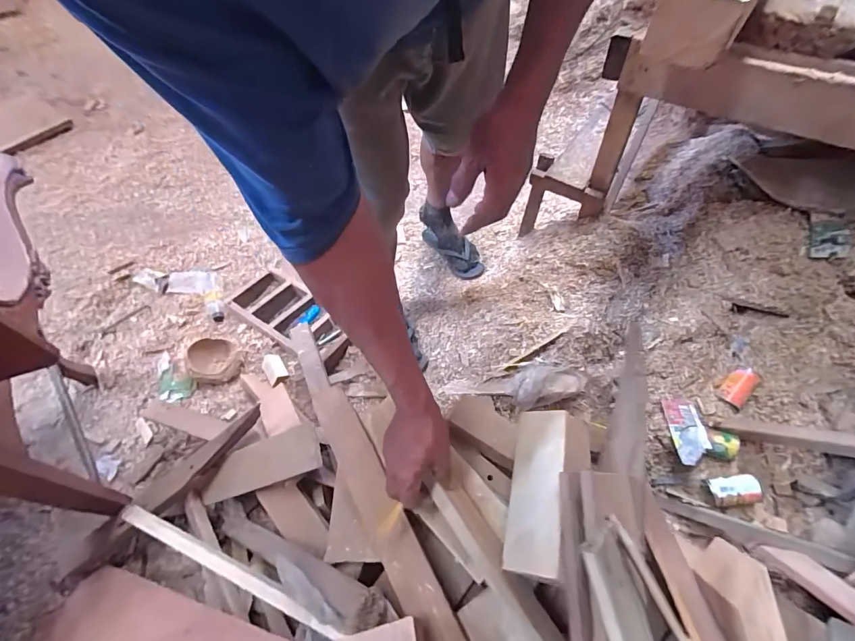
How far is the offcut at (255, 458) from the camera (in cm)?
74.4
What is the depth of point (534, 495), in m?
0.531
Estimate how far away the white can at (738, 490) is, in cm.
76.1
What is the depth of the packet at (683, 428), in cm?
80.9
